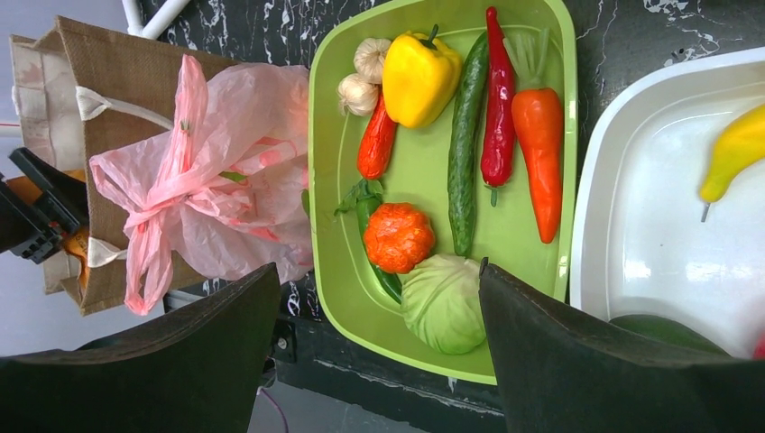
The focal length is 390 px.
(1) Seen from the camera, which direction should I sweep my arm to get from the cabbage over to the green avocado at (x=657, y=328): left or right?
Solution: Right.
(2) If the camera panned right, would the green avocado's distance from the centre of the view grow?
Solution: No.
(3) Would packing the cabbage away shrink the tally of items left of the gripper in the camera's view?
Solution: No.
